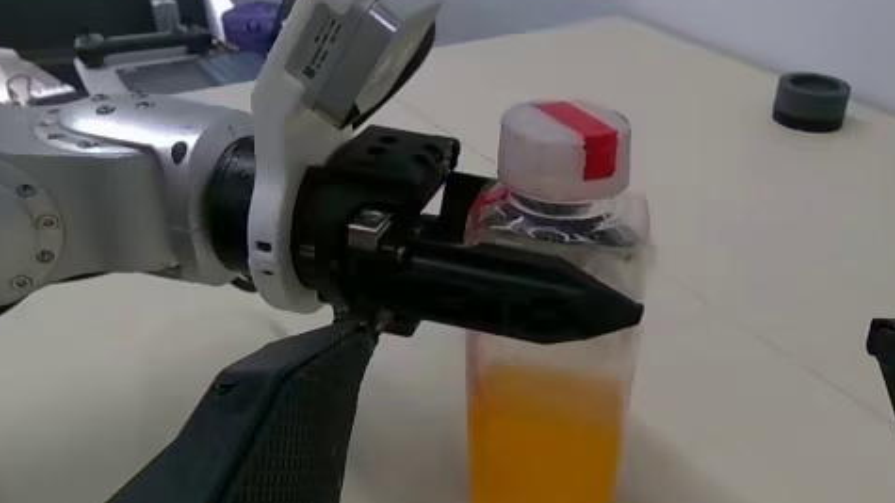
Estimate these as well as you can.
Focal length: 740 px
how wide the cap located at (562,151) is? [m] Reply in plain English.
To grasp the cap located at (562,151), the gripper must open about 0.036 m.
